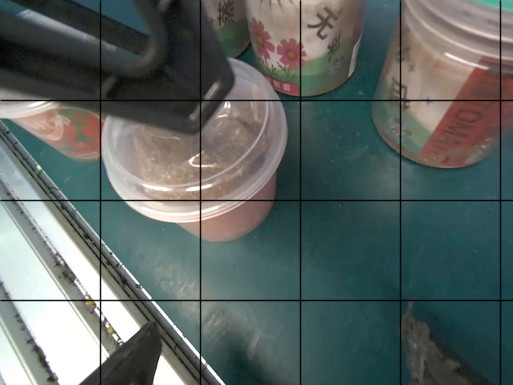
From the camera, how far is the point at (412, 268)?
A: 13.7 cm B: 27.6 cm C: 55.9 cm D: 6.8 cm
A

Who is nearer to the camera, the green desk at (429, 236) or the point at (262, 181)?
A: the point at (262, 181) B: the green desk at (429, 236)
A

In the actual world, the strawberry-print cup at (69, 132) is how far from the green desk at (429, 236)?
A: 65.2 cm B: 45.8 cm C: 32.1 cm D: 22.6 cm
D

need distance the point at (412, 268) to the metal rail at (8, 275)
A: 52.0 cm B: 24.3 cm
B

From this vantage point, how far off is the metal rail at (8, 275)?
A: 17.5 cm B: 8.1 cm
A

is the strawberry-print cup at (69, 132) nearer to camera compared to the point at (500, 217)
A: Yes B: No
B

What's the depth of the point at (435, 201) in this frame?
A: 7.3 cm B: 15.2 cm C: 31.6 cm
B

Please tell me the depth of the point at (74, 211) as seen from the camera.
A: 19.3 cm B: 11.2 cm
A

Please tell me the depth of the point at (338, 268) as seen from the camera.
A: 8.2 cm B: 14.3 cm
B

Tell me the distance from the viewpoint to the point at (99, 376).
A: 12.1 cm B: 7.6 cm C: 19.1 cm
B

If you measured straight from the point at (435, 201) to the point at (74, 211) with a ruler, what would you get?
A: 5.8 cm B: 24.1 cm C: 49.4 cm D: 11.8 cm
B

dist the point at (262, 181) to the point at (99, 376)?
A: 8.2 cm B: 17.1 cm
A

